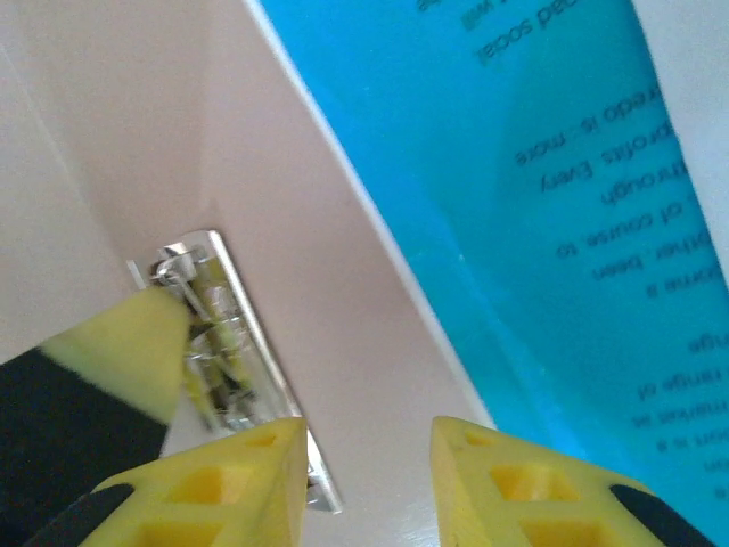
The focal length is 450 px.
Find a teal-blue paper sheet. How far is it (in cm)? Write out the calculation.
Position in the image: (502, 125)
Endpoints: (433, 307), (685, 166)
Size in the image = sqrt((685 - 433)**2 + (307 - 166)**2) = 289 px
Physical size ~ 5.3 cm
Distance from the camera = focal length * physical size / size in the image = 450 * 5.3 / 289 = 8.3 cm
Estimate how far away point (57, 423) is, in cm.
9.5
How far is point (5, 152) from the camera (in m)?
0.154
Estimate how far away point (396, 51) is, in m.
0.084
